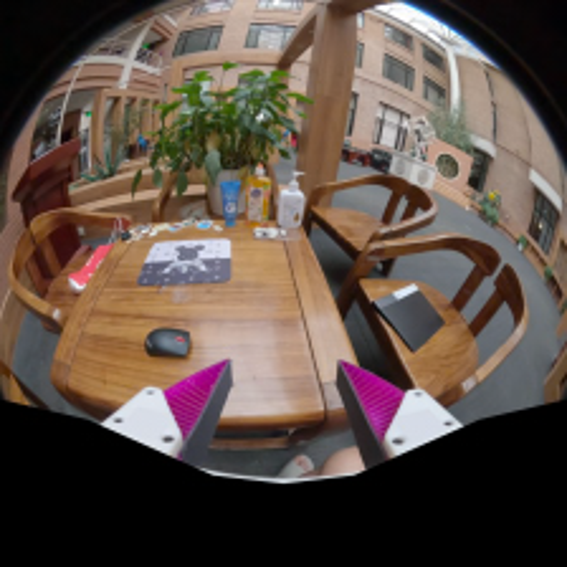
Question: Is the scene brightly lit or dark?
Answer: Brightly lit, like daylight

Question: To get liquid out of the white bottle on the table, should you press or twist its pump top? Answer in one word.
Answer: Press

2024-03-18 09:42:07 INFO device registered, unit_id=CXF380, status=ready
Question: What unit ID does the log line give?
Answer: CXF380

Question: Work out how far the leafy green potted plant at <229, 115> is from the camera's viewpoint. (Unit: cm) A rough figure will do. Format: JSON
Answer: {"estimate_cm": 91}

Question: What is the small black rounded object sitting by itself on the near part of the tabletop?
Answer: A computer mouse

